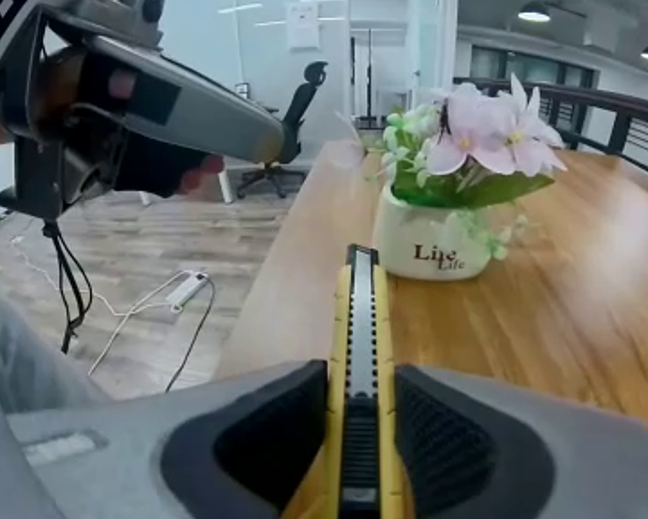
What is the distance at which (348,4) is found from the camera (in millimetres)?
1979

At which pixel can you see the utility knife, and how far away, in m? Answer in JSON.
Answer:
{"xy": [359, 368], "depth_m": 0.118}

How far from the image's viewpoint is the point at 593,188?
0.402 m

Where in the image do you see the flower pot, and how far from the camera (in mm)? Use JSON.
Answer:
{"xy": [440, 245], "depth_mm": 228}

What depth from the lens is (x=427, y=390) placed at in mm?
80

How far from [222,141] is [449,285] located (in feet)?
0.749

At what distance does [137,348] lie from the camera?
1.102 m

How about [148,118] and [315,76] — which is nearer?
[148,118]

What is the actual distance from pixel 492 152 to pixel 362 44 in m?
4.967

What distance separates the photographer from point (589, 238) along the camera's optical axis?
275 millimetres

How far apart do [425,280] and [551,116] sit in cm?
680.4

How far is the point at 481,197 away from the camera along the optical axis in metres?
0.183

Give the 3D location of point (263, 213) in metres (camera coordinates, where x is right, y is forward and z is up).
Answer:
(-0.481, 2.114, 0.358)

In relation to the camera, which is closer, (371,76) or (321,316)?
(321,316)

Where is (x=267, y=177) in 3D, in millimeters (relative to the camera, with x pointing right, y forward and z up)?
(-557, 2524, 780)

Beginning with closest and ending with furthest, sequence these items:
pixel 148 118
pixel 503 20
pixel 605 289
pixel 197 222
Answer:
1. pixel 148 118
2. pixel 605 289
3. pixel 197 222
4. pixel 503 20

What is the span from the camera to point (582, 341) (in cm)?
17.4

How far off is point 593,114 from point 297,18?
20.929 ft

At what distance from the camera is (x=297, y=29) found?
7.148ft
